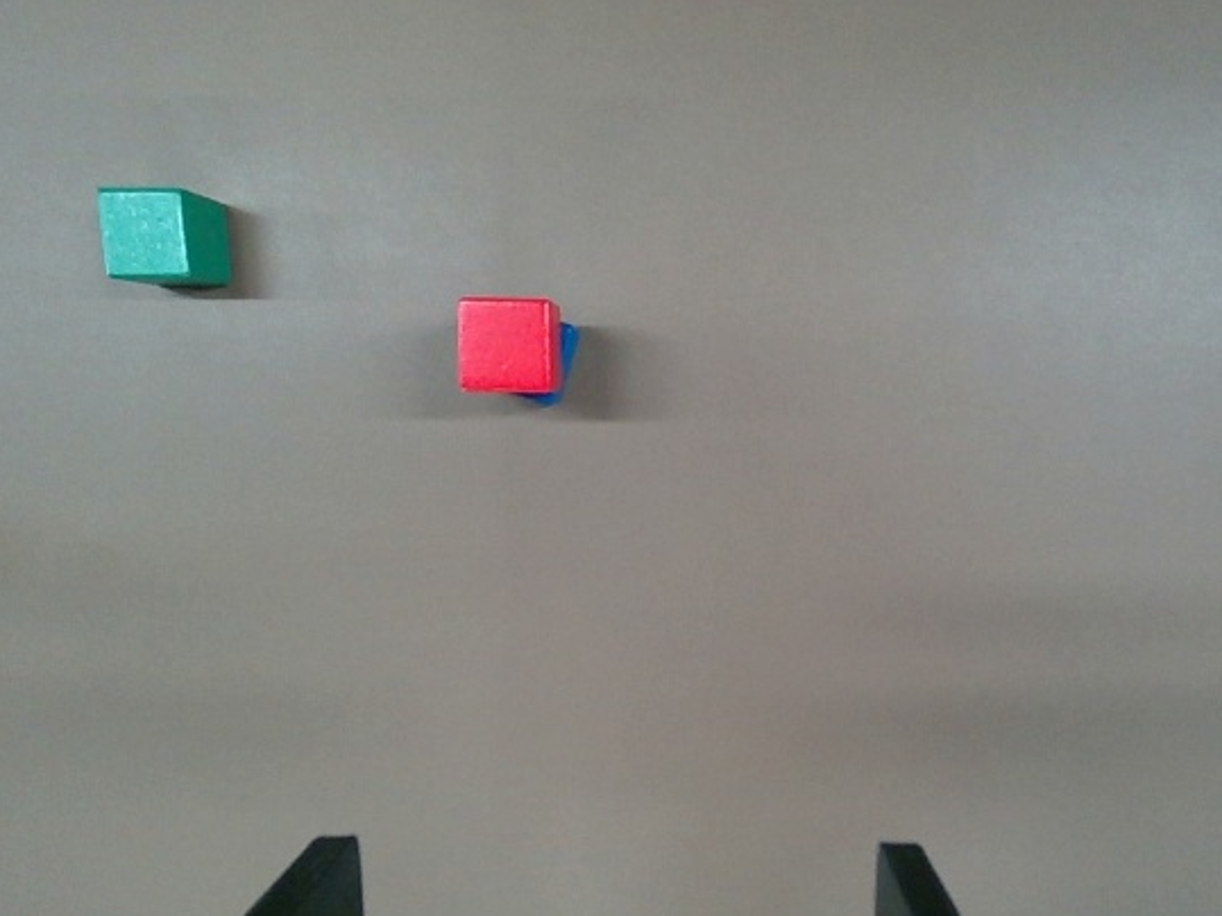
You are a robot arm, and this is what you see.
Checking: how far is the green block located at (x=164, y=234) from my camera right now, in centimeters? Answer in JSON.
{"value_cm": 49.7}
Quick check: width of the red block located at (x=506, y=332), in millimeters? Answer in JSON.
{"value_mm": 54}
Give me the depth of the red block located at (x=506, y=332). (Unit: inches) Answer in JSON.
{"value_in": 18.5}
